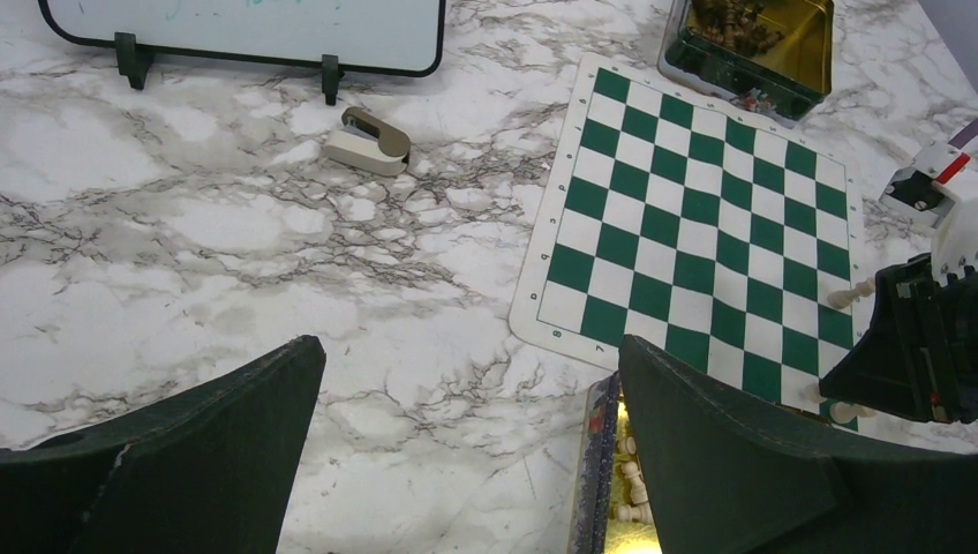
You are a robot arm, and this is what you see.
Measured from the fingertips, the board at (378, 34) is 35.9 cm away.
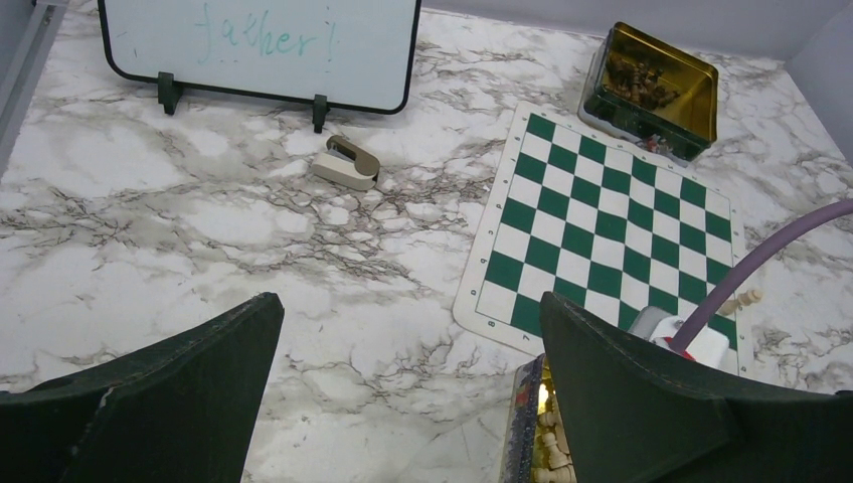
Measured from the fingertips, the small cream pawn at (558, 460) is 28.9 cm away.
